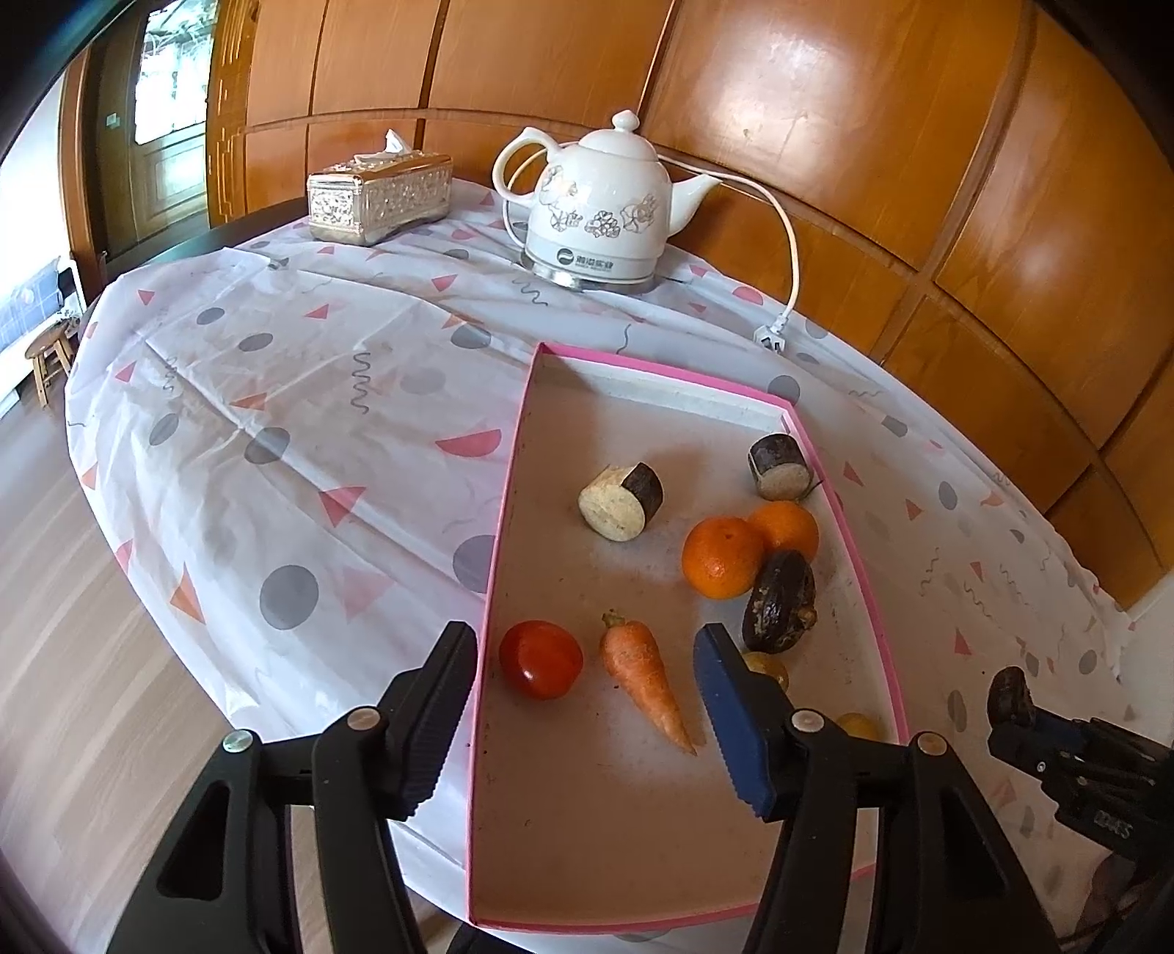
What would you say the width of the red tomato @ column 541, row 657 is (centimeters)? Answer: Approximately 3.0 cm
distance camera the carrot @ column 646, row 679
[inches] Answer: Approximately 6.3 in
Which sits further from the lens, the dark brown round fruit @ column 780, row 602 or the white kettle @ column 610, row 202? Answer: The white kettle
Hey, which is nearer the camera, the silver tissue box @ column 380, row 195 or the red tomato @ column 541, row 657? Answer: The red tomato
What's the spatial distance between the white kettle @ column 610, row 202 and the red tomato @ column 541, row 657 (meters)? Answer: Approximately 0.387 m
